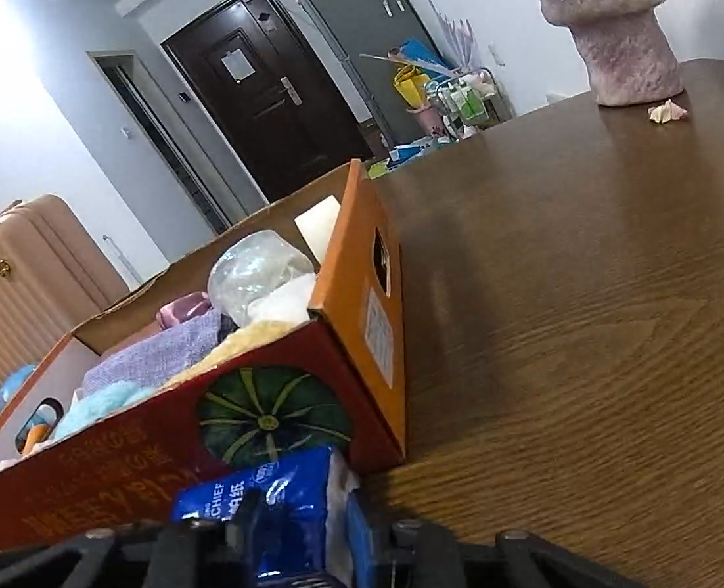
The estimated depth of the point at (684, 186) from the camera is 0.25 m.
The direct distance between the point at (200, 167) and the point at (320, 23) works out to 1.75 m.
The point at (200, 167) lies at roughly 3.85 m from the camera.
Of the point at (190, 482) and the point at (320, 23), the camera is closer to the point at (190, 482).
